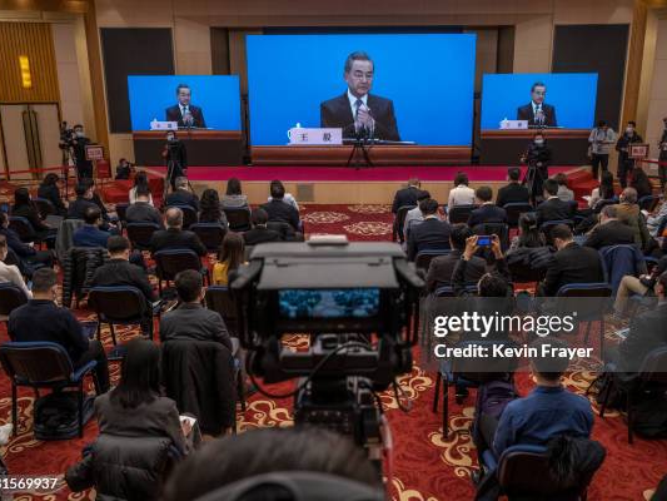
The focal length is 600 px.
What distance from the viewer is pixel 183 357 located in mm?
3428

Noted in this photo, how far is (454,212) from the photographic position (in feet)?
24.1

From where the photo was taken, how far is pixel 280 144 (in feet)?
44.5

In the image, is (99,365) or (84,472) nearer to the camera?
(84,472)

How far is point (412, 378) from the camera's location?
4816 millimetres

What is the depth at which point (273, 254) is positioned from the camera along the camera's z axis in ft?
5.33

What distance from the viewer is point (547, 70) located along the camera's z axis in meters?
13.1

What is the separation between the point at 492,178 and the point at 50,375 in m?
9.52

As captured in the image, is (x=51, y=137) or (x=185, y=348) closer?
(x=185, y=348)

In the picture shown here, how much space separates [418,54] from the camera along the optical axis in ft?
42.8

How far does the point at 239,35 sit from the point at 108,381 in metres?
11.0

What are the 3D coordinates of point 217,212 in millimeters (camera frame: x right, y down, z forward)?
(-1320, -434, 6868)

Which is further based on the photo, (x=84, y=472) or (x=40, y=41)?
(x=40, y=41)

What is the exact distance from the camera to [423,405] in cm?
439

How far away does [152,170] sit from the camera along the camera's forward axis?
13.2 m

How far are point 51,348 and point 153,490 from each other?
1539 millimetres

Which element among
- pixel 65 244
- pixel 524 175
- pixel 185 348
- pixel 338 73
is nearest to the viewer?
pixel 185 348

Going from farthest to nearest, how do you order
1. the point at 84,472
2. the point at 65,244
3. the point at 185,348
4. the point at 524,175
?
1. the point at 524,175
2. the point at 65,244
3. the point at 185,348
4. the point at 84,472

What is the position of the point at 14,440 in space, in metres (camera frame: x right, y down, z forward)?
(-2.11, 1.26, 4.04)

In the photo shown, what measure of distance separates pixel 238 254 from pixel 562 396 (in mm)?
2672

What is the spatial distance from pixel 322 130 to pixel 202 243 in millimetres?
7537

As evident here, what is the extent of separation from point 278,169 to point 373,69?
302 cm

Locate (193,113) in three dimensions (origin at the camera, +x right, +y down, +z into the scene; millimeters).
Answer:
(-3032, -2968, 13114)
